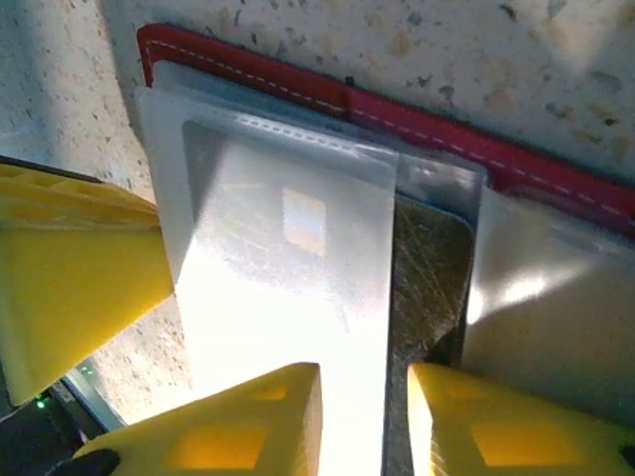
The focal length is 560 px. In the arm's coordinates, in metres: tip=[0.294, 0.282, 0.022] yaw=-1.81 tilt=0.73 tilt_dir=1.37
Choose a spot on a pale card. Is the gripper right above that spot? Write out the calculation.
Pale card: pixel (278, 265)
Where the gripper would land: (384, 375)
Gap right in the image ≈ -0.023 m
Gap up in the image ≈ 0.014 m
Image right, in the arm's axes = (cos(yaw), sin(yaw)) = (cos(-1.81), sin(-1.81)) = (-0.237, -0.972)
Image up, in the arm's axes = (-sin(yaw), cos(yaw)) = (0.972, -0.237)
Move = gap right × image right + gap up × image up = -0.023 × (-0.237, -0.972) + 0.014 × (0.972, -0.237) = (0.019, 0.019) m
Goal = tip + move = (0.294, 0.282) + (0.019, 0.019) = (0.313, 0.301) m
Length of the move = √(0.019² + 0.019²) = 0.027 m
Lined up (within 0.02 m)? 0.027 ≥ 0.02, so no
